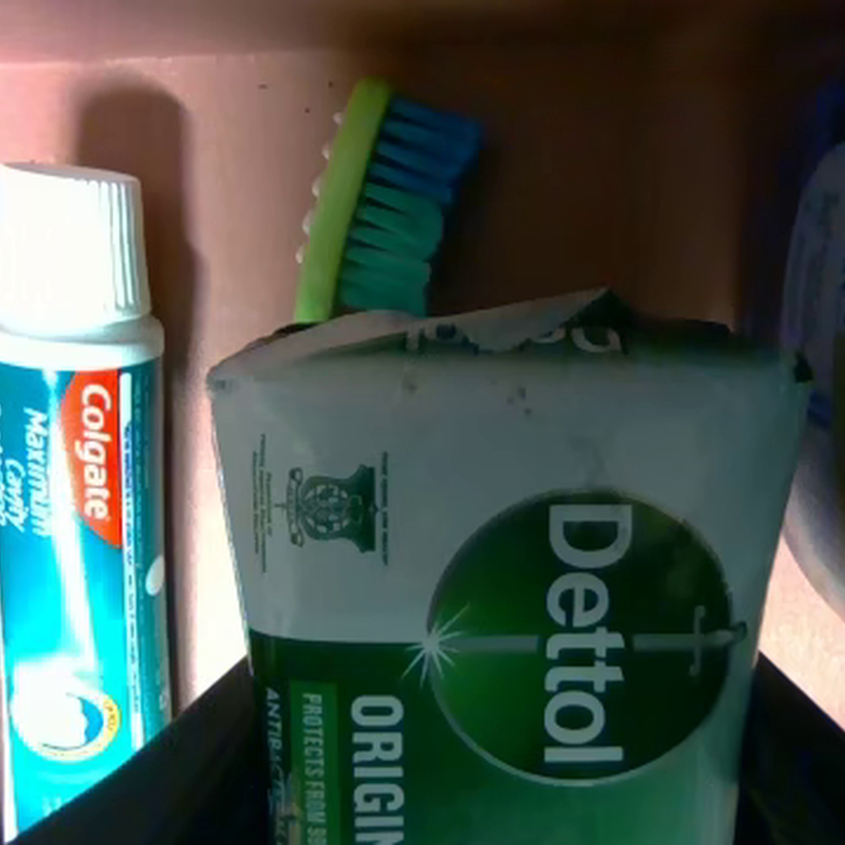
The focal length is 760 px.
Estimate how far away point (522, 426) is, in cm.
6.5
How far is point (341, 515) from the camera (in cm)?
6.5
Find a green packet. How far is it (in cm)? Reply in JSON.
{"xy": [508, 468], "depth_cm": 6.5}
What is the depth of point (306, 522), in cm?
6.5
